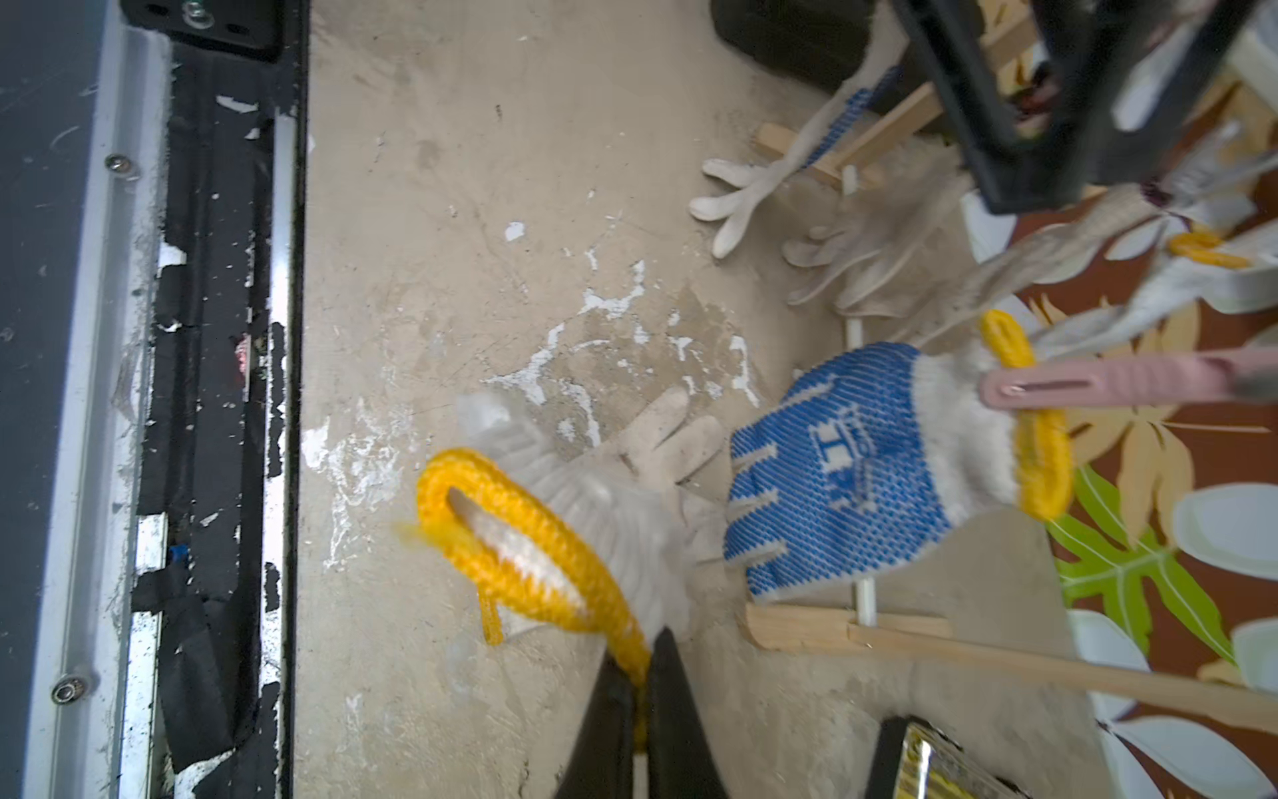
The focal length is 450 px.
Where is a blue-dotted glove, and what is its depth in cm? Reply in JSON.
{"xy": [876, 459], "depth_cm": 21.4}
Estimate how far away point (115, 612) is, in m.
0.207
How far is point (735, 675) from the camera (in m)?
0.326
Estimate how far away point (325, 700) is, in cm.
23.4
